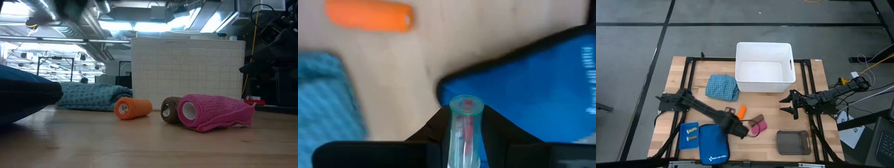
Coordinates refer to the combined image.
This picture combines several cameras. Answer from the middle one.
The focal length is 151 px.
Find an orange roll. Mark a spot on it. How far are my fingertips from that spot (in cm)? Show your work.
Where the fingertips would meet: pixel (462, 112), depth ≈ 11.0 cm
Orange roll: pixel (368, 16), depth ≈ 18.7 cm
Forward = object depth − fingertip depth = 18.7 − 11.0 = 7.7 cm
Right of the fingertips ≈ -11.1 cm
Down from the fingertips ≈ -10.5 cm
Total distance = √(forward² + right² + down²) = √(7.7² + (-11.1)² + (-10.5)²) = 17.1 cm
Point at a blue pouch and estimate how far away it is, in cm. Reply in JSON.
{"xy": [540, 88], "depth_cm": 19.9}
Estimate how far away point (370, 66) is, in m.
0.25
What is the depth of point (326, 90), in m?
0.22
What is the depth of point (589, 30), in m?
0.19
